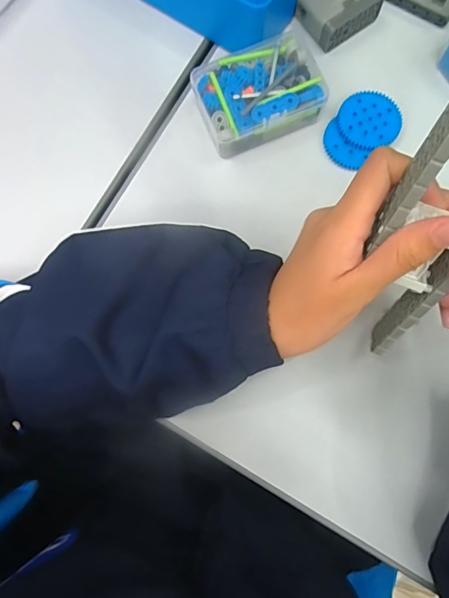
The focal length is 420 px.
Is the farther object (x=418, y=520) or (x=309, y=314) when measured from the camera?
(x=418, y=520)

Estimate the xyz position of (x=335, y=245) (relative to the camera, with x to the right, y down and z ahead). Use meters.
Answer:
(0.056, -0.027, 0.212)

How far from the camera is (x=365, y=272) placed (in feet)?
0.691

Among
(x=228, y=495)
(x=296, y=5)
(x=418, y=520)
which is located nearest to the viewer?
(x=418, y=520)

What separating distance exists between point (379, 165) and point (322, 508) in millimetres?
241

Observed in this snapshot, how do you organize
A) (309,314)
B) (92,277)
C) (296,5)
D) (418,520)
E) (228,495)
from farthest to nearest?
(228,495)
(296,5)
(418,520)
(92,277)
(309,314)

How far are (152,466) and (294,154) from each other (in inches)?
12.07

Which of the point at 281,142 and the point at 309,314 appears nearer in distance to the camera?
the point at 309,314

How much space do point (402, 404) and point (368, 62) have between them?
11.25 inches

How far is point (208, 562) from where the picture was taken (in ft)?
1.113

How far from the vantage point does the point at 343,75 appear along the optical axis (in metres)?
0.358

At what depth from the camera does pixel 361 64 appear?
0.359 metres

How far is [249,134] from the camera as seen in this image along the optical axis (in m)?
0.324

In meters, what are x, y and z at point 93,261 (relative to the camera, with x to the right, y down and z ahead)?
(-0.086, -0.025, 0.274)

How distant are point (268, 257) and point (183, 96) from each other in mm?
178

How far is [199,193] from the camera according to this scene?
1.174ft

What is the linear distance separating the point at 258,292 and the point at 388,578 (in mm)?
368

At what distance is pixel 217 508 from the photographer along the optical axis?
0.393 metres

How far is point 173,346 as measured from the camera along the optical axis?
0.248m

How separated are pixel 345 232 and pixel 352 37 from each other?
0.803ft

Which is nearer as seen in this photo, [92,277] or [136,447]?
[92,277]

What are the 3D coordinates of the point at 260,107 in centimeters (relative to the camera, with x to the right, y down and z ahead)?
(2.7, -14.6, 31.8)

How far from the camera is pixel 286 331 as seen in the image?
9.23 inches
